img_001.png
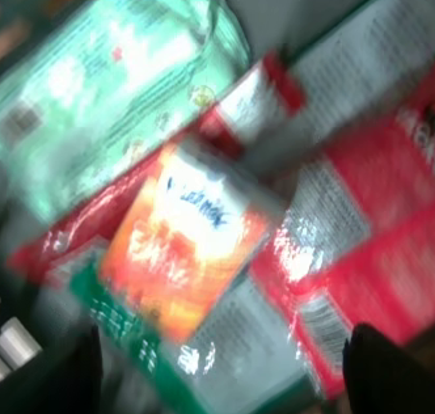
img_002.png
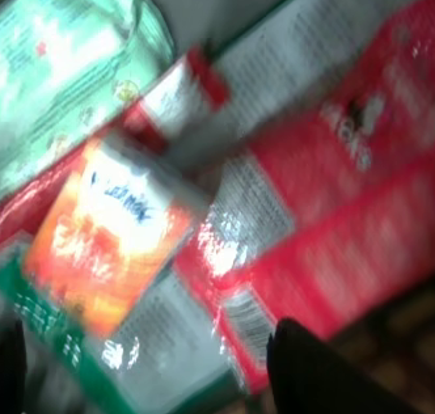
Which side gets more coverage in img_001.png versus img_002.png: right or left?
left

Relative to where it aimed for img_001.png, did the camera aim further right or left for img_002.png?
right

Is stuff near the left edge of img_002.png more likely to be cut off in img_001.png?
no

